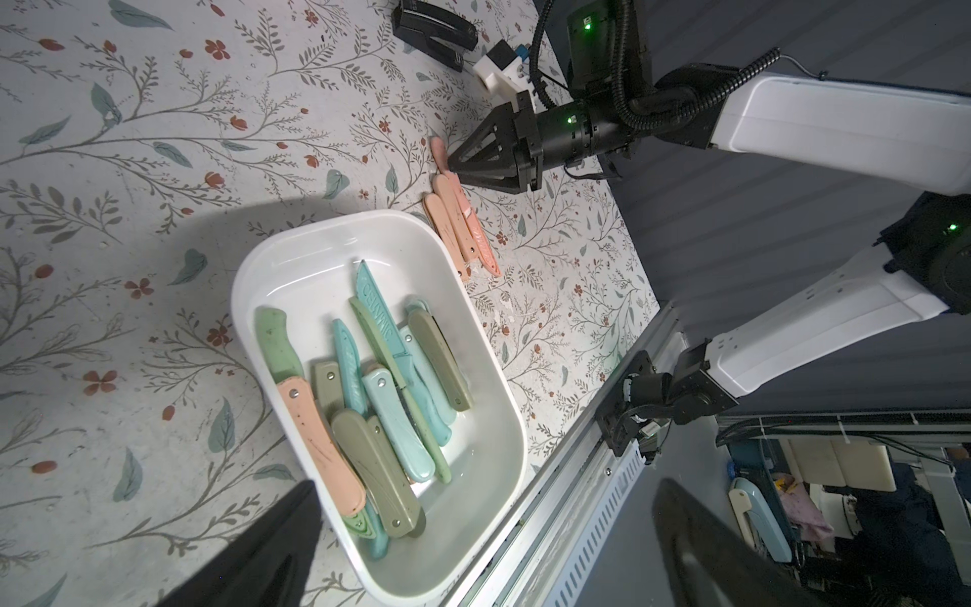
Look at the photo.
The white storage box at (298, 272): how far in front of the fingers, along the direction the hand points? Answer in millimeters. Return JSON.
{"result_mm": 187}
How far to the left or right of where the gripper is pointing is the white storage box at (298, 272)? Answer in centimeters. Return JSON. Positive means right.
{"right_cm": -14.7}
